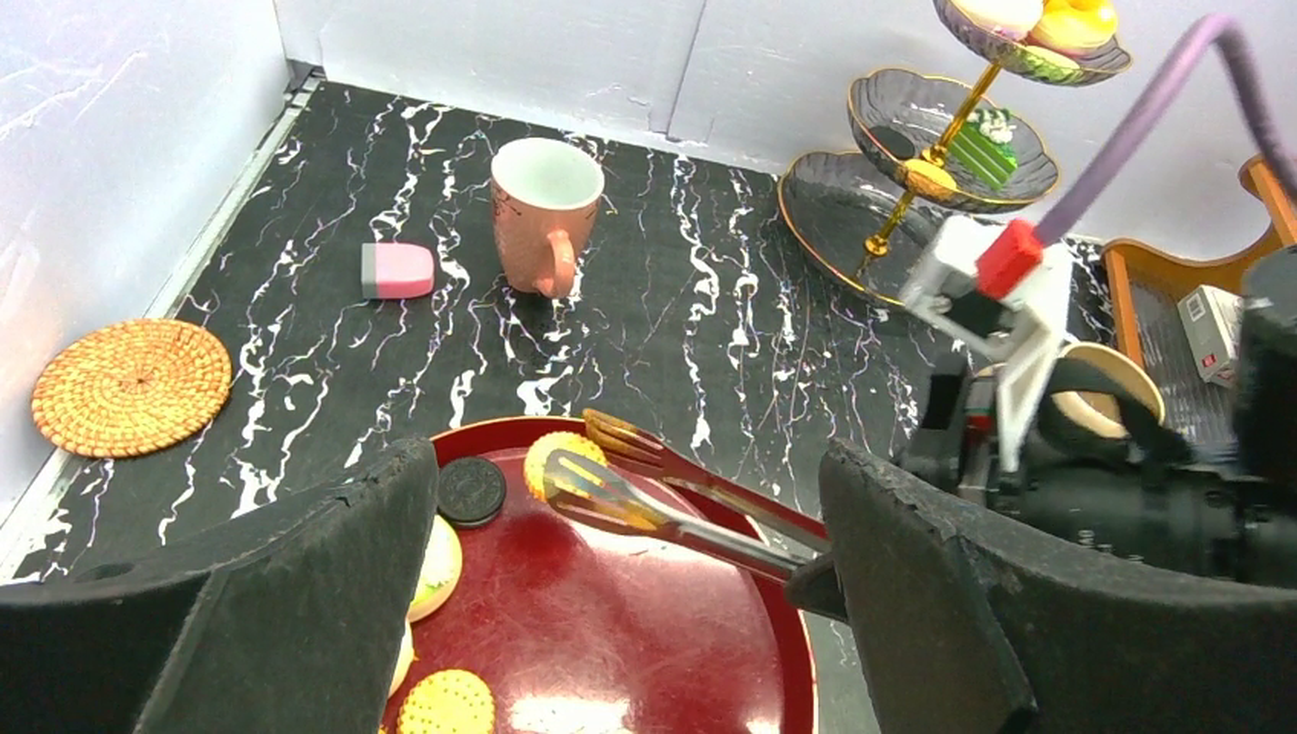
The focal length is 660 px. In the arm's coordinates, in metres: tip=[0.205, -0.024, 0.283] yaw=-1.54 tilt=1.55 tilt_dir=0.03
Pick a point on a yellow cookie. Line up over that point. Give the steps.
Yellow cookie: pixel (554, 456)
Spot straight below the gripper: (519, 710)
Error right in the image ~ -0.001 m
Error up in the image ~ 0.112 m
Image right, in the arm's axes = (cos(yaw), sin(yaw)) = (cos(-1.54), sin(-1.54)) = (0.031, -1.000)
Image up, in the arm's axes = (-sin(yaw), cos(yaw)) = (1.000, 0.031)
Move = error right * image right + error up * image up = -0.001 * (0.031, -1.000) + 0.112 * (1.000, 0.031) = (0.112, 0.004) m
Goal = tip + move = (0.205, -0.024) + (0.112, 0.004) = (0.317, -0.020) m
Length of the move = sqrt(0.112**2 + 0.004**2) = 0.112 m
Already lined up (within 0.02 m)? 0.112 >= 0.02, so no
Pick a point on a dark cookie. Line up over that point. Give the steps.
Dark cookie: pixel (471, 490)
Spot straight below the gripper: (519, 710)
Error right in the image ~ -0.044 m
Error up in the image ~ 0.121 m
Image right, in the arm's axes = (cos(yaw), sin(yaw)) = (cos(-1.54), sin(-1.54)) = (0.031, -1.000)
Image up, in the arm's axes = (-sin(yaw), cos(yaw)) = (1.000, 0.031)
Move = error right * image right + error up * image up = -0.044 * (0.031, -1.000) + 0.121 * (1.000, 0.031) = (0.120, 0.048) m
Goal = tip + move = (0.205, -0.024) + (0.120, 0.048) = (0.325, 0.024) m
Length of the move = sqrt(0.120**2 + 0.048**2) = 0.129 m
Already lined up (within 0.02 m)? 0.129 >= 0.02, so no
